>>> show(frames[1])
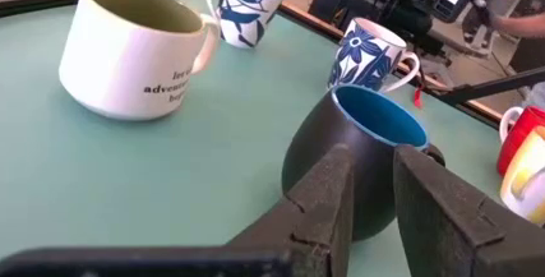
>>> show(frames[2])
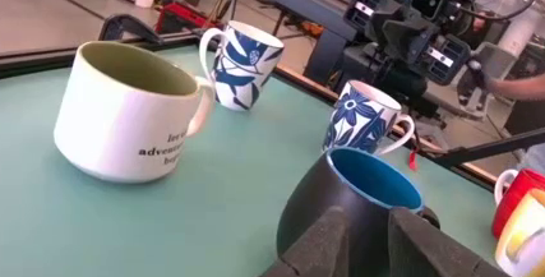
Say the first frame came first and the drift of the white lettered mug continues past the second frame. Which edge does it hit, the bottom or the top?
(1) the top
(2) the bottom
2
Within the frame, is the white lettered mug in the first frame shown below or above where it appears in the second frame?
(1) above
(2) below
1
